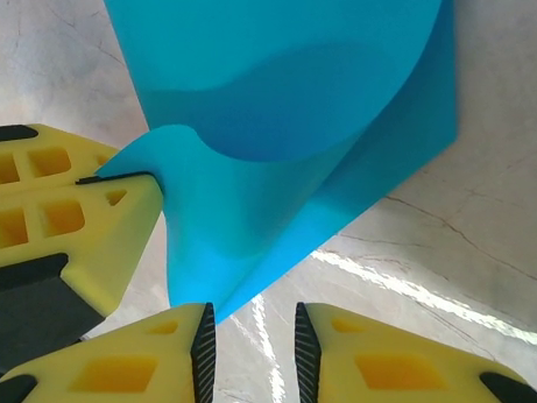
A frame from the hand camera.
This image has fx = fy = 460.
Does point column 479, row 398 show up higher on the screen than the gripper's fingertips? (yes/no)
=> no
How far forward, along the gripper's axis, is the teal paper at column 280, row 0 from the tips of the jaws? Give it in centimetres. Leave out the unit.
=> 2.5
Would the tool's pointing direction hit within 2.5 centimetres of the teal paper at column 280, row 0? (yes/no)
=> no
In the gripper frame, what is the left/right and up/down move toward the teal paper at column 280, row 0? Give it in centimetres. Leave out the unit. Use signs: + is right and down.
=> 0.5, -6.0
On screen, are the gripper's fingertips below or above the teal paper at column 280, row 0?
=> below
